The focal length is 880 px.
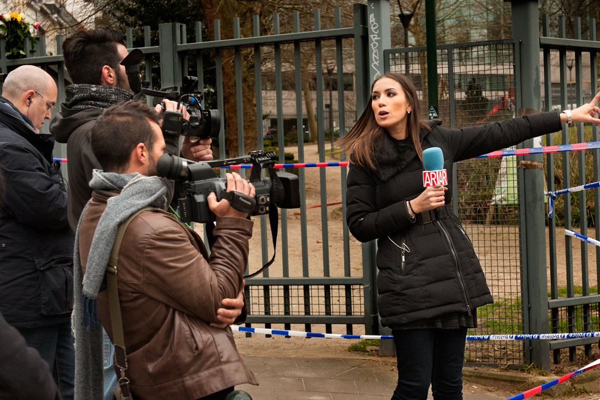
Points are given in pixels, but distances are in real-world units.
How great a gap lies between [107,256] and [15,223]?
1487mm

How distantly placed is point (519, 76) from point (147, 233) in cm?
399

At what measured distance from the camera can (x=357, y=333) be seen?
7.12m

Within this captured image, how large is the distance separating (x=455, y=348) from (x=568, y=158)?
4137mm

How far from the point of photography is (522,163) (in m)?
6.13

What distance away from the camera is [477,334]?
6.64 metres

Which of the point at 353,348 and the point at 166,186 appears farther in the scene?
the point at 353,348

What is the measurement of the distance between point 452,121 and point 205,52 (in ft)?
8.82

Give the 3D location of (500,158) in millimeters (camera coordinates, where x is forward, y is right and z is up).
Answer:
(6356, 1466, 300)

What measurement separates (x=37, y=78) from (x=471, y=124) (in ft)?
10.5

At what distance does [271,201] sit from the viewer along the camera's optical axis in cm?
301

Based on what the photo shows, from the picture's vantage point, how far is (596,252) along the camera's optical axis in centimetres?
662

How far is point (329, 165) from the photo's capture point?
21.4ft

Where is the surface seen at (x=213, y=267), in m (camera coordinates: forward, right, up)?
(2.90, -0.28, -0.22)

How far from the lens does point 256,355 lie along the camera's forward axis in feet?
23.8

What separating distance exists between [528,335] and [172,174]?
2851 mm

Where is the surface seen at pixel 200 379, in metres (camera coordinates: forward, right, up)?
(2.80, -0.31, -0.56)

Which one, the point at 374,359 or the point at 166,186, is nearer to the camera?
the point at 166,186

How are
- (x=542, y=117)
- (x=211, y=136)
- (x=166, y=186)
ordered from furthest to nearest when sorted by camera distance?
(x=542, y=117), (x=211, y=136), (x=166, y=186)

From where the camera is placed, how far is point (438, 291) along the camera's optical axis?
3908 mm

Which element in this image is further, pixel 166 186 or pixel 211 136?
pixel 211 136

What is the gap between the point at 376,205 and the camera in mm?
4203

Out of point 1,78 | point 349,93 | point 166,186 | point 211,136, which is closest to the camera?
point 166,186
